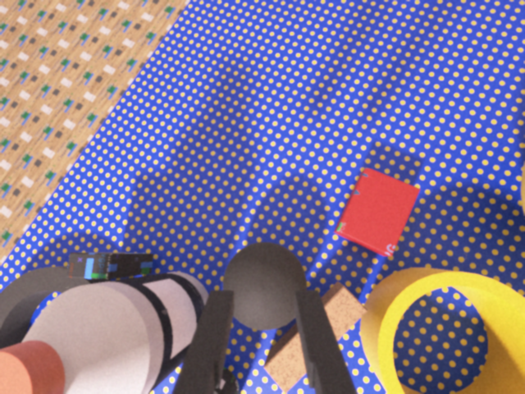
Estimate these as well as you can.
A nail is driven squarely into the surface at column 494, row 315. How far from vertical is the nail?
roughly 90 degrees
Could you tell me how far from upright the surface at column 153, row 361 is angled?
roughly 0 degrees
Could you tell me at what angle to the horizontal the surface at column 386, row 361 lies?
roughly 0 degrees
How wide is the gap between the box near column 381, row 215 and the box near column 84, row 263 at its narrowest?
roughly 14.8 cm
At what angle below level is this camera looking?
roughly 76 degrees
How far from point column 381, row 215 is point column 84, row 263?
roughly 20.1 cm
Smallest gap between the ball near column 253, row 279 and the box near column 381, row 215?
roughly 3.4 cm
